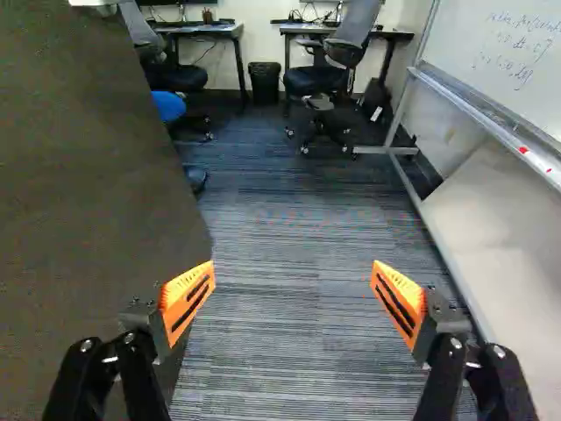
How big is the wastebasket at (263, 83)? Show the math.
True span ~ 30.5 cm
Edges: (252, 83), (278, 83)
Span in the image = 278 - 252 = 26 px
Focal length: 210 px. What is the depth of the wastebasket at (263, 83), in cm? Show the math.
Depth = focal length * true span / span in the image = 210 * 30.5 / 26 = 246.3 cm
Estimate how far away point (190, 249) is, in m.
0.90
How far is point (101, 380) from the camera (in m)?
0.10
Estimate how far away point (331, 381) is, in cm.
77.3
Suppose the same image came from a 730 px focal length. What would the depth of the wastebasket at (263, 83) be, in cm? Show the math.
Depth = focal length * true span / span in the image = 730 * 30.5 / 26 = 856.3 cm
